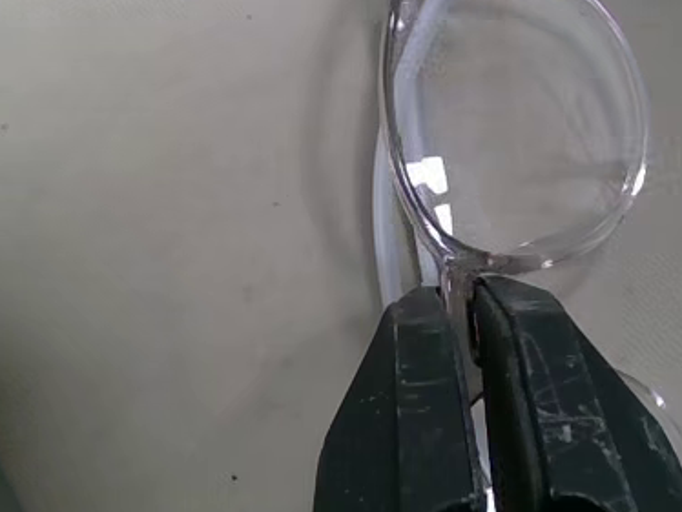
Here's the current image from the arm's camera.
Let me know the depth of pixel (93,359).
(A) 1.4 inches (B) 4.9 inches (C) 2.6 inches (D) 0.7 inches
(B) 4.9 inches
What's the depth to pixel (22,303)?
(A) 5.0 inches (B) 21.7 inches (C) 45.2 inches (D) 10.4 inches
(A) 5.0 inches
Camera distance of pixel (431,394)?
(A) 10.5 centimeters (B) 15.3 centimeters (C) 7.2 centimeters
(C) 7.2 centimeters
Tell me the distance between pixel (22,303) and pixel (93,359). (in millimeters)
16 millimeters
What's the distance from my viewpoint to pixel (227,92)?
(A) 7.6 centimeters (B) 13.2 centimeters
(B) 13.2 centimeters
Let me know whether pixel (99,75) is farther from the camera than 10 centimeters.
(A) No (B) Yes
(B) Yes
